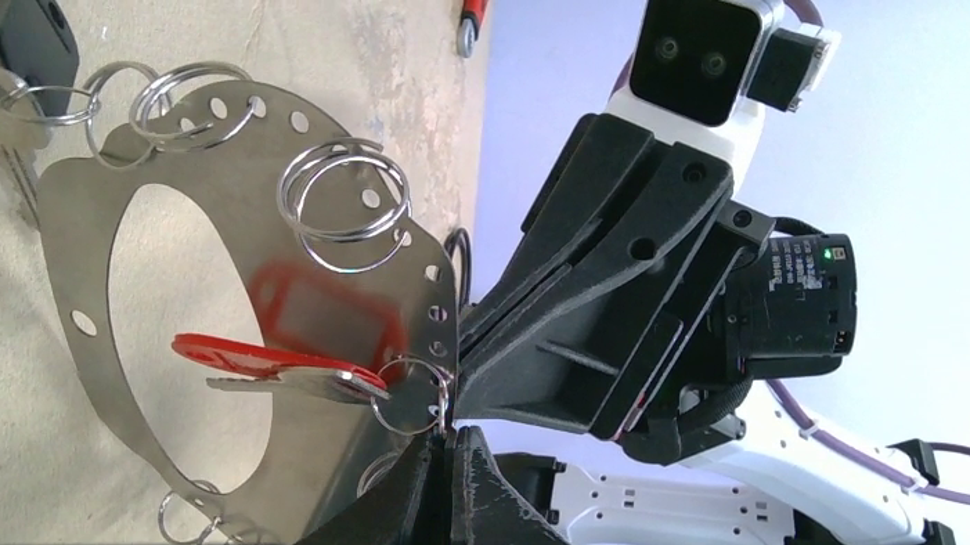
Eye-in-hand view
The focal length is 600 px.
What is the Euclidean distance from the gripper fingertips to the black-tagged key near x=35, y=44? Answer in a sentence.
The gap between the jaw tips and the black-tagged key near x=35, y=44 is about 14.9 cm.
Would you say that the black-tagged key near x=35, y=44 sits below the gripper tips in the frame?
No.
